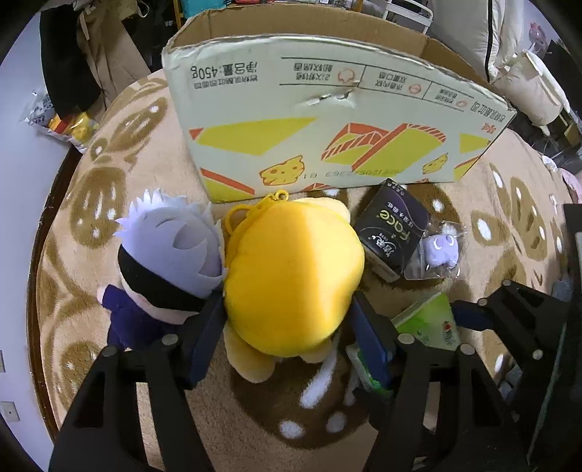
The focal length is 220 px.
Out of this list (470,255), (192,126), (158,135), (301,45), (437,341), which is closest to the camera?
(301,45)

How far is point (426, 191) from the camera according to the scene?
0.600ft

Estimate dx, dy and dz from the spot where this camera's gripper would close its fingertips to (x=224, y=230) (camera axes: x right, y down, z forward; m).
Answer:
(-0.041, -0.039, 0.014)

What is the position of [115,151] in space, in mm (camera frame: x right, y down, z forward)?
(-197, -98, 187)

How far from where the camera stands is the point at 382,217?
5.57 inches

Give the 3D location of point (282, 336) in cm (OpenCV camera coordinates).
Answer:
(-0.3, 4.6, 9.6)

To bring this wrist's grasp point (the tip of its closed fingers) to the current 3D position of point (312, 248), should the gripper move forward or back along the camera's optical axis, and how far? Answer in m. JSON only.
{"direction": "back", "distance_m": 0.023}

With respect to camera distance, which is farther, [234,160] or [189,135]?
[234,160]

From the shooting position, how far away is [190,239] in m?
0.103

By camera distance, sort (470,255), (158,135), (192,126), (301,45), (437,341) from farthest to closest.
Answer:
(158,135) → (470,255) → (437,341) → (192,126) → (301,45)

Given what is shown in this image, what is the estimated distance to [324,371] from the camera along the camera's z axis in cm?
12.6

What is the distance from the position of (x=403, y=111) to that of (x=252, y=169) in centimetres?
9.2

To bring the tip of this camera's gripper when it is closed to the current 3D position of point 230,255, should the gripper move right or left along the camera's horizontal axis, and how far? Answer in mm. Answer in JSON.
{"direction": "left", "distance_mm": 31}

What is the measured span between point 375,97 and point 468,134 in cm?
9.6

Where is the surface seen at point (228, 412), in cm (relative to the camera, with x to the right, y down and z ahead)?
(-3.9, 11.7, 11.1)

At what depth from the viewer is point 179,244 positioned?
100 mm

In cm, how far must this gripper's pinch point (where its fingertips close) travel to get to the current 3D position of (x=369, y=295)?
6.1

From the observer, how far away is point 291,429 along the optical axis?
0.363ft

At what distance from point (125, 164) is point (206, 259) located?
0.559 ft

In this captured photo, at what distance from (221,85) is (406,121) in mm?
99

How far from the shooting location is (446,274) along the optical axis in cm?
15.6

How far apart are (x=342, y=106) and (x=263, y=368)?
14.0 centimetres

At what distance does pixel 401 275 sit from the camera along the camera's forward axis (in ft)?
0.509

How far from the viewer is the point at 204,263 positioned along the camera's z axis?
4.16 inches

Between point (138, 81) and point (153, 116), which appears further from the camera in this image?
point (138, 81)

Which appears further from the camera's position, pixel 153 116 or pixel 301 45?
pixel 153 116
